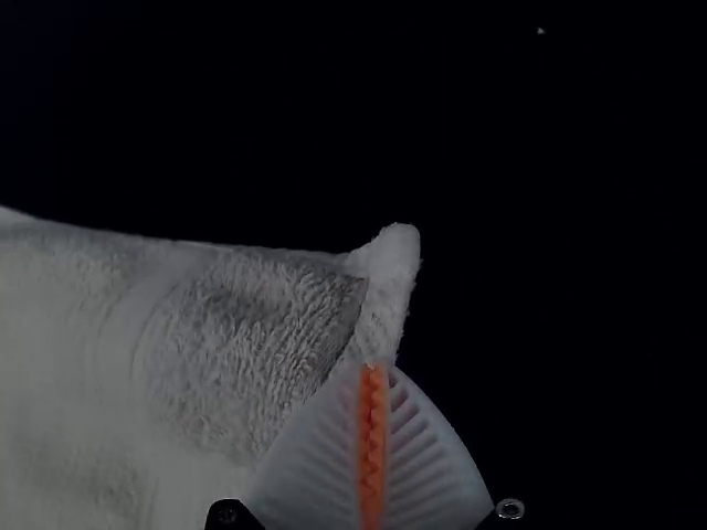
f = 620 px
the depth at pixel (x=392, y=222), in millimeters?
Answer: 187 millimetres
